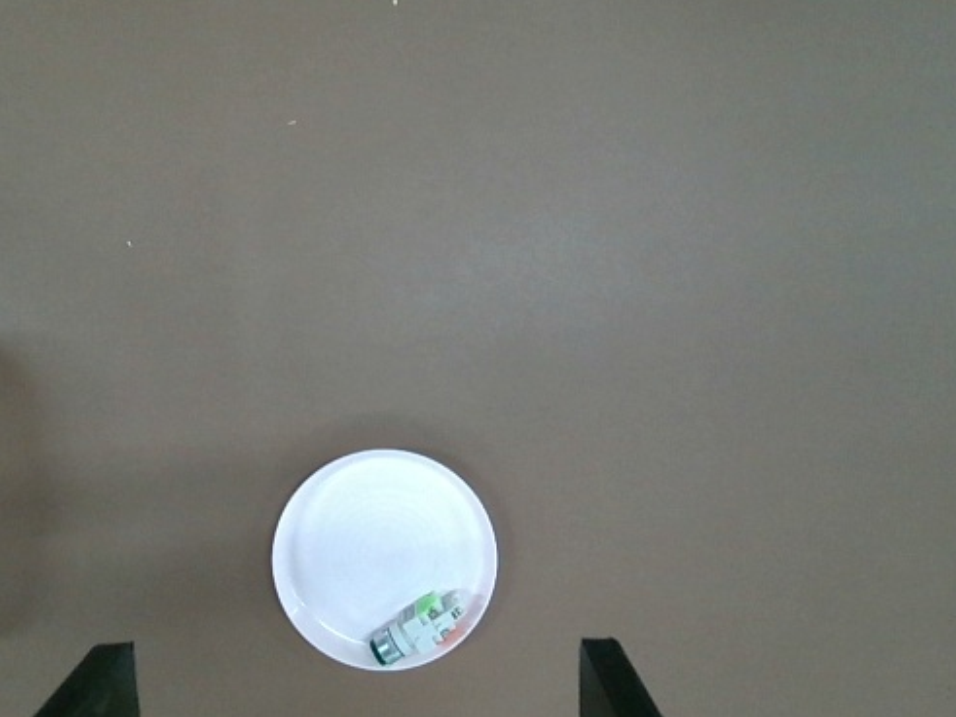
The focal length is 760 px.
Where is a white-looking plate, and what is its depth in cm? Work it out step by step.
Pixel: (384, 528)
Edge pixels: (273, 561), (495, 561)
Size in pixels = 495 − 273 = 222 px
Physical size ≈ 18.4 cm
Depth = focal length × physical size / size in pixels = 760 × 18.4 / 222 = 63.0 cm
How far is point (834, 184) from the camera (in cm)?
61.8
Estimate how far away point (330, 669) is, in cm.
63.8
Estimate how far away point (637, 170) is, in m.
0.618
